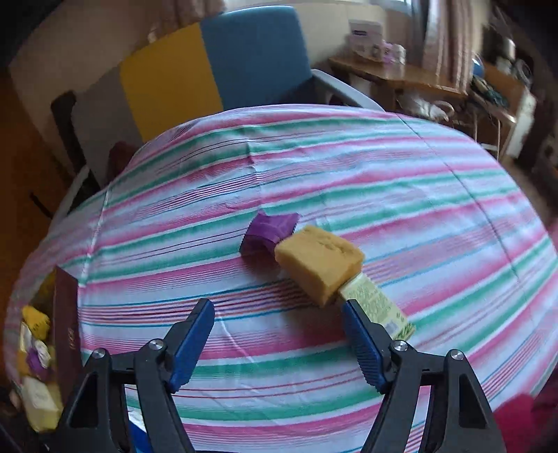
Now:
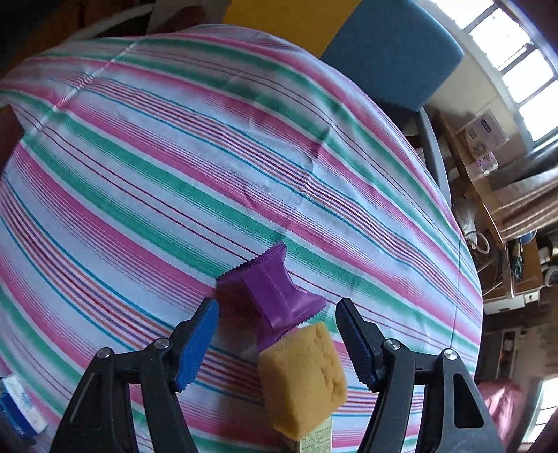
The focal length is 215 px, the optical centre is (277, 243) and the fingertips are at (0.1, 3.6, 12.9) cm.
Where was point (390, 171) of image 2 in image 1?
[305, 130]
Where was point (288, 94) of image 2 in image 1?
[212, 147]
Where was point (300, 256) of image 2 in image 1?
[277, 210]
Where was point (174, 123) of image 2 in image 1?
[169, 208]
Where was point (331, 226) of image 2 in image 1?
[287, 185]
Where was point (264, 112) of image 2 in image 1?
[210, 167]
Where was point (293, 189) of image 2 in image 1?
[251, 186]
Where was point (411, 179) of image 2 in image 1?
[322, 121]
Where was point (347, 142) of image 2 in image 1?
[264, 140]
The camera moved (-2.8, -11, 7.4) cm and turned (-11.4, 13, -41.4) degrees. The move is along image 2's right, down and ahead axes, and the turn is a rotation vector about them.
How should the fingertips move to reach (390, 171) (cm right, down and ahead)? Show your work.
Same point in image 1: (305, 130)
Lens distortion: noticeable, but triangulation still works here
Without the rotation = (305, 130) rotated by (11.4, -13, 41.4) degrees = (348, 115)
Parallax in y = 115 − 171 = -56 px
Pixels from centre = 115 − 243 = -128 px
Depth = (focal length × move down − pixels from centre × move ahead) ÷ parallax = (215 × (-11) − (-128) × 7.4) ÷ (-56) = (-2365 − (-947.2)) ÷ (-56) = -1417.8 ÷ (-56) = 25.3 cm
Right of the camera ≈ 15.5 cm
Down from the camera ≈ -9.8 cm
Offset = (right, down, depth) − fingertips = (15.5, -9.8, 25.3) − (0.1, 3.6, 12.9) = (15.4, -13.4, 12.4) cm
Would the fingertips close on that exact spot? no
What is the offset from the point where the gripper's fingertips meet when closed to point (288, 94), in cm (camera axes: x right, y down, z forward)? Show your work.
Same point in image 1: (212, 147)
Lens distortion: too large to triangulate
Estimated depth ≈ 19.4 cm
Right of the camera ≈ 1.2 cm
Down from the camera ≈ -16.4 cm
Offset = (right, down, depth) − fingertips = (1.2, -16.4, 19.4) − (0.1, 3.6, 12.9) = (1.1, -20.0, 6.5) cm
Would the fingertips close on that exact spot? no
